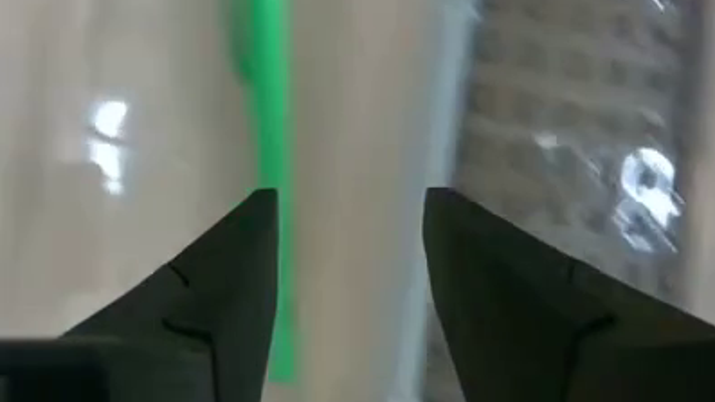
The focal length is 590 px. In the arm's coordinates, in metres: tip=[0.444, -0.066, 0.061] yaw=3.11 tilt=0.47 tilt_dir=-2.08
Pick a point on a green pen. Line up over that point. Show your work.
Green pen: pixel (260, 69)
Spot straight below the gripper: (292, 197)
Error right in the picture ~ -0.011 m
Error up in the picture ~ 0.037 m
Picture right, in the arm's axes = (cos(yaw), sin(yaw)) = (cos(3.11), sin(3.11)) = (-1.000, 0.032)
Picture up, in the arm's axes = (-sin(yaw), cos(yaw)) = (-0.032, -1.000)
Move = error right * picture right + error up * picture up = -0.011 * (-1.000, 0.032) + 0.037 * (-0.032, -1.000) = (0.010, -0.037) m
Target = tip + move = (0.444, -0.066) + (0.010, -0.037) = (0.454, -0.103) m
Length of the move = sqrt(0.010**2 + (-0.037)**2) = 0.038 m
Already lined up (within 0.02 m)? 0.038 >= 0.02, so no
